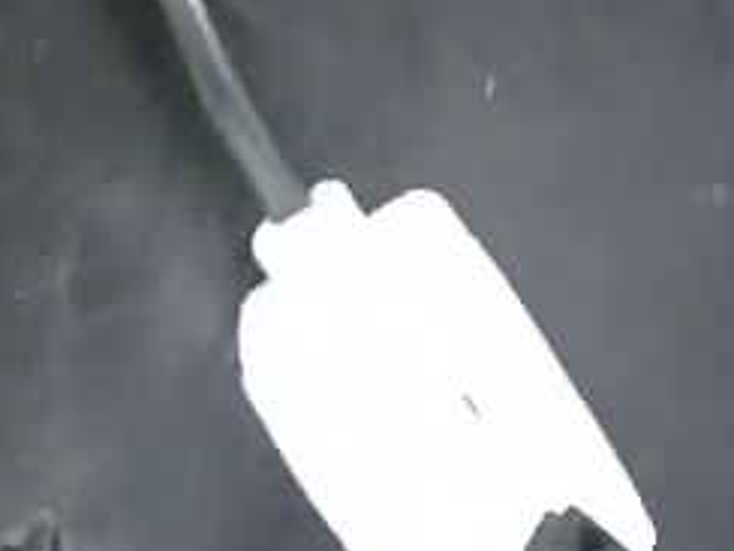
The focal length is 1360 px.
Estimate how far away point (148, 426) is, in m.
0.171
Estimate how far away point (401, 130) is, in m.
0.155
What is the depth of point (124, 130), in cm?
15.5
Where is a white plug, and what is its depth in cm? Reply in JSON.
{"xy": [413, 398], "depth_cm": 15.9}
